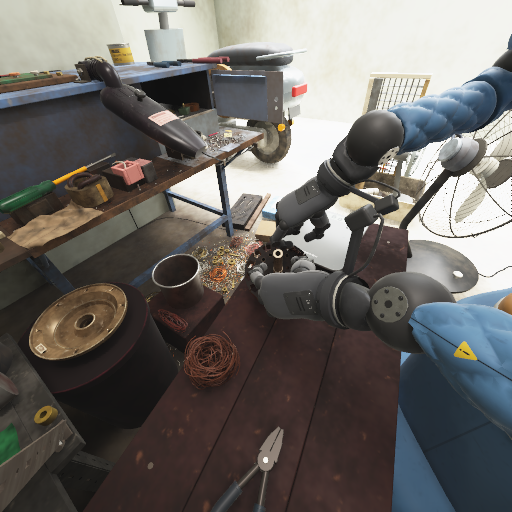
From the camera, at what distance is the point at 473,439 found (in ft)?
1.199

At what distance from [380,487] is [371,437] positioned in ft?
0.164

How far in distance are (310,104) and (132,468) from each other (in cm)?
345.3

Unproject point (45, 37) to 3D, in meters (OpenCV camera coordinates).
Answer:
(-0.754, -0.783, 0.871)

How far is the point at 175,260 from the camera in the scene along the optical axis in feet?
2.683

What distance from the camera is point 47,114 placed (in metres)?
0.561

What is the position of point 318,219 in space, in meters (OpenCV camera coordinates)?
(0.105, -0.061, 0.410)

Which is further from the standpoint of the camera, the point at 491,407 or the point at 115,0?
the point at 115,0

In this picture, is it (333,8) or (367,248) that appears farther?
(333,8)

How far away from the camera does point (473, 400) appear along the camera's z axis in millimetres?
153

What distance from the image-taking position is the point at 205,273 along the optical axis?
115.7 cm

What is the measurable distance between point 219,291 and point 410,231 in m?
1.062

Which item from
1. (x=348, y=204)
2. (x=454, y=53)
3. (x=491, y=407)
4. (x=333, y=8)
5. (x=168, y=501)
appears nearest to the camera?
(x=491, y=407)

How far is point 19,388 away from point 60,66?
113.2 cm

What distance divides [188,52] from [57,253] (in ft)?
9.686

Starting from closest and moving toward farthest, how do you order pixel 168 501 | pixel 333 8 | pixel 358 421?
pixel 168 501 < pixel 358 421 < pixel 333 8

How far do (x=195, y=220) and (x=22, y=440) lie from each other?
1.231 meters

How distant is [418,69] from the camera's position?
2221mm

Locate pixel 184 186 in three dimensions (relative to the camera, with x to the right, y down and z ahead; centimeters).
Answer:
(-54.0, -52.5, 183.7)

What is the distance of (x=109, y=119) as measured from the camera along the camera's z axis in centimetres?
66.5

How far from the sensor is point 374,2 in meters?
2.140

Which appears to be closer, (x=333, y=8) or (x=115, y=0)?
(x=115, y=0)

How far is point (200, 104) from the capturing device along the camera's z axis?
96.4 cm
